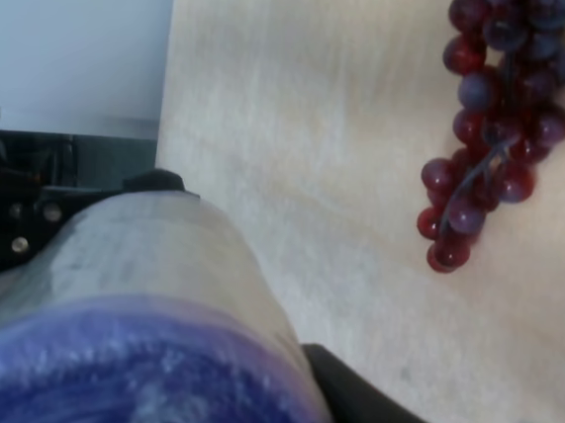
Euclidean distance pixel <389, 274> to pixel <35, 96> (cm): 51.2
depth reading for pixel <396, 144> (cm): 41.8
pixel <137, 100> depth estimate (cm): 77.9
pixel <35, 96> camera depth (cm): 73.5
